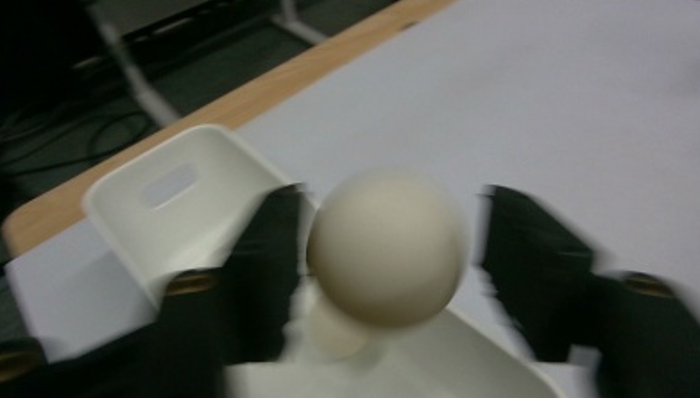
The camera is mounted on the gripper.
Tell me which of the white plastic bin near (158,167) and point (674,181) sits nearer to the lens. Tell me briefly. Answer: Closer: the white plastic bin near (158,167)
